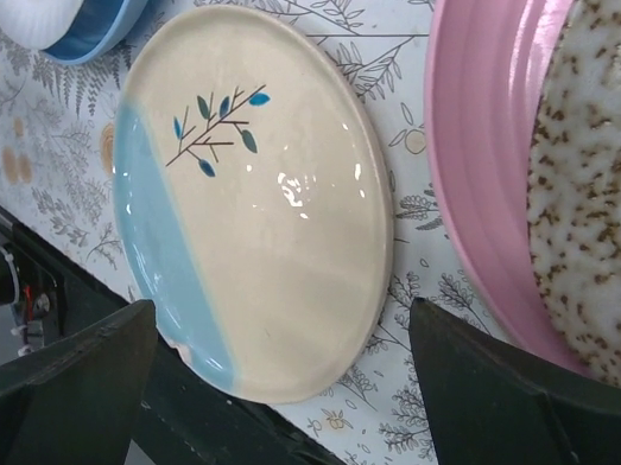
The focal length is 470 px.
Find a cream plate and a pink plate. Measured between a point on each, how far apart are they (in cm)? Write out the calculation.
Cream plate: at (253, 202), depth ~ 23.6 cm
Pink plate: at (501, 7), depth ~ 13.1 cm
Offset in the image plane ~ 9.0 cm
Depth offset = 23.6 - 13.1 = 10.5 cm
Straight-line distance = sqrt(offset in the image plane**2 + depth offset**2) = sqrt(9.0**2 + 10.5**2) = 13.8 cm
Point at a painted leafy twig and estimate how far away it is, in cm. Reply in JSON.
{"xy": [223, 116], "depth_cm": 23.7}
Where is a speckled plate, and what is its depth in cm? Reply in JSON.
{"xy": [599, 152], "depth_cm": 12.6}
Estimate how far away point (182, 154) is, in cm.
26.6
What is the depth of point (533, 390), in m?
0.077
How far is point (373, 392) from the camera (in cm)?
22.2
